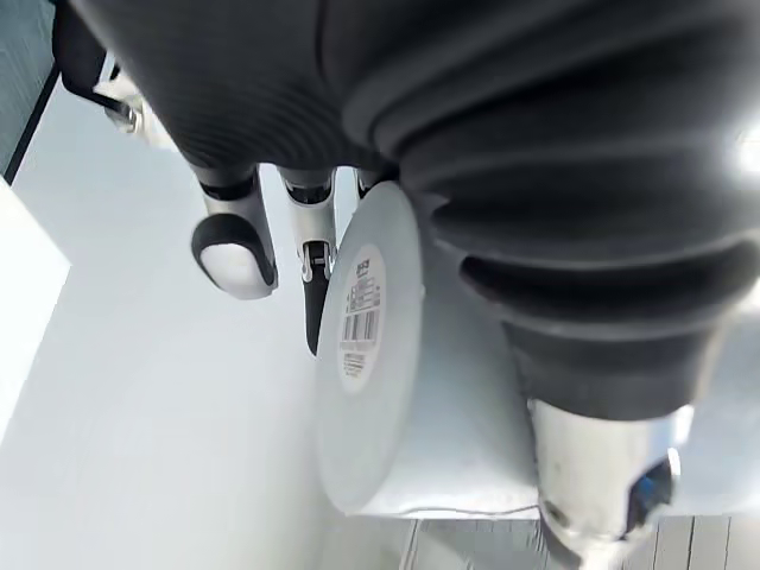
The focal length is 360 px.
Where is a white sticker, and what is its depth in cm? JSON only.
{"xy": [360, 335], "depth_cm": 9.5}
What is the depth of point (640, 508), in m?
0.07
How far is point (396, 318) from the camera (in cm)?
7.9
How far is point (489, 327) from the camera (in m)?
0.07
